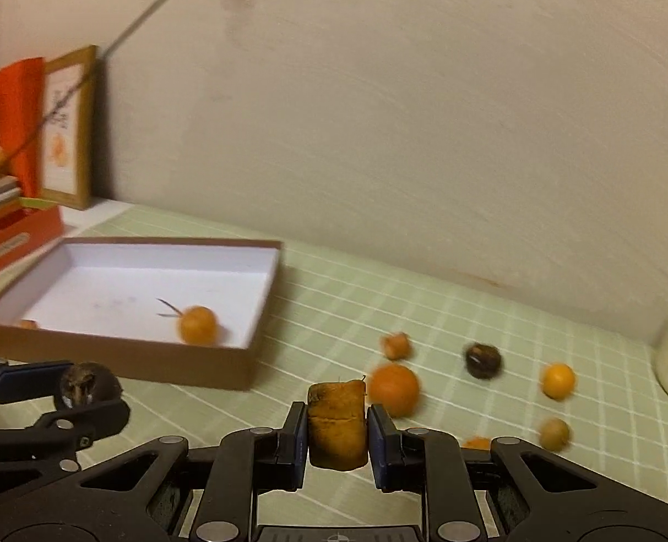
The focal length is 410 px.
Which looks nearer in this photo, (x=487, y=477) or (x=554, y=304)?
(x=487, y=477)

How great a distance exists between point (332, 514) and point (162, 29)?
752 mm

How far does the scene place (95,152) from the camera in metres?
0.793

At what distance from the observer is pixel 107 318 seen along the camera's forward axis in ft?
1.346

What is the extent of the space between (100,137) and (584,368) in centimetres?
96.0

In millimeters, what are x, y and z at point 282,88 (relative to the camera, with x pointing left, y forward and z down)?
(73, 546, -263)

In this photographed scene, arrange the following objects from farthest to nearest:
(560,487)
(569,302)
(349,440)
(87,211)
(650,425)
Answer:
(87,211)
(569,302)
(650,425)
(349,440)
(560,487)

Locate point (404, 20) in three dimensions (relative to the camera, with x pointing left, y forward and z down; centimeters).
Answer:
(-8.4, 43.6, -31.2)

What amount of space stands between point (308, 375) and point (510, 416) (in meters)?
0.183

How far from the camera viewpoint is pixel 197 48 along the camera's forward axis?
0.579 m

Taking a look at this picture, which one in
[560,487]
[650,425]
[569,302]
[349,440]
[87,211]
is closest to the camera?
[560,487]

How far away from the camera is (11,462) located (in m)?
0.093

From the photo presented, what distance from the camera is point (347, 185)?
1.850ft

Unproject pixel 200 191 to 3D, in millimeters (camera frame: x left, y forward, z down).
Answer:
(233, 690, -143)

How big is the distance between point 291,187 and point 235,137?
0.411 ft

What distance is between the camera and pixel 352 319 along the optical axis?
438 millimetres

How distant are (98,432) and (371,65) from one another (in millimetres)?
491

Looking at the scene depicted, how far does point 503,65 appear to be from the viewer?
1.336ft

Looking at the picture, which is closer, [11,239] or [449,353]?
[449,353]

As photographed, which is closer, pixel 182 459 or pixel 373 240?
pixel 182 459

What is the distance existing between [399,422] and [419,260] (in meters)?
0.287

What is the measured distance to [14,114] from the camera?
0.747m

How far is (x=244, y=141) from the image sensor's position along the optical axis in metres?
0.611
